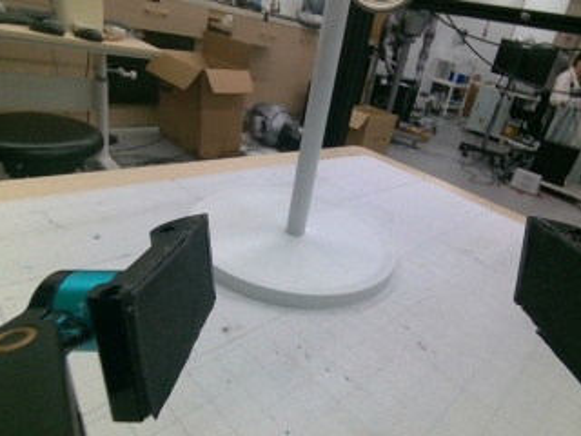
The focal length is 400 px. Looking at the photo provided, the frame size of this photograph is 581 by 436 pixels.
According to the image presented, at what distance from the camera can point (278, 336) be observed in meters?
0.281

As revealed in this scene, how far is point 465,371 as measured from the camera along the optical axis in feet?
0.906

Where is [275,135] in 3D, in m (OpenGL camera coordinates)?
(-0.099, 0.568, -2.732)

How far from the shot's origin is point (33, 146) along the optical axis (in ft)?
3.461

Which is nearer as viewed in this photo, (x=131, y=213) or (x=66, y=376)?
(x=66, y=376)

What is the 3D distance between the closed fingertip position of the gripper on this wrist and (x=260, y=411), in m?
0.158

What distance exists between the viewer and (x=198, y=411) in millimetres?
222

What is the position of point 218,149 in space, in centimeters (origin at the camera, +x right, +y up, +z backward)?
(-43.2, 41.8, -246.9)

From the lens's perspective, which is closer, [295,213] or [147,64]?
[295,213]

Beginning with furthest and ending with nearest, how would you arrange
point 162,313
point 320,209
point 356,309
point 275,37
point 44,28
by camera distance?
point 275,37, point 44,28, point 320,209, point 356,309, point 162,313

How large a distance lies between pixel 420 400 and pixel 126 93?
2.733 meters

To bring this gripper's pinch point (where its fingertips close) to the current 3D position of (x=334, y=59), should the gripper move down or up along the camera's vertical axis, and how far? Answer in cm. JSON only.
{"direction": "up", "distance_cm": 13.9}

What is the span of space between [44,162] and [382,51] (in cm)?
339.9

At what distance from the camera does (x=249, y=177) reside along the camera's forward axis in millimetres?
543

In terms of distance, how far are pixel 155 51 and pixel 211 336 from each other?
62.55 inches

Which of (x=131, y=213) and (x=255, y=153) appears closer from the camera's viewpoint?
(x=131, y=213)

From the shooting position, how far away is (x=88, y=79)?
6.193ft

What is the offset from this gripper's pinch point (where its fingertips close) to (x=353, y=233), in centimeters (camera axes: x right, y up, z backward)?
(4.8, -0.9, -30.7)

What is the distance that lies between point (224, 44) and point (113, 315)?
2711 millimetres

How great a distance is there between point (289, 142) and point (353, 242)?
7.805 ft

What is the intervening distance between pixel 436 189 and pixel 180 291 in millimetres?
624

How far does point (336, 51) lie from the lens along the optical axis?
0.320 meters

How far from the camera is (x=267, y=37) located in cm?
286.7

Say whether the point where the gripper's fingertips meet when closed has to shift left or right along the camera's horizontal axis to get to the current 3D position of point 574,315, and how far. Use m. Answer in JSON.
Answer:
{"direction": "right", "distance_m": 0.037}

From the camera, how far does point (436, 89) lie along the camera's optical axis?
15.313ft

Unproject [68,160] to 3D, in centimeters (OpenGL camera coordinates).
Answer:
(-58.6, 15.2, -109.8)

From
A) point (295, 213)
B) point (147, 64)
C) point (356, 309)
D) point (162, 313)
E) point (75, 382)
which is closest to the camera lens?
point (162, 313)
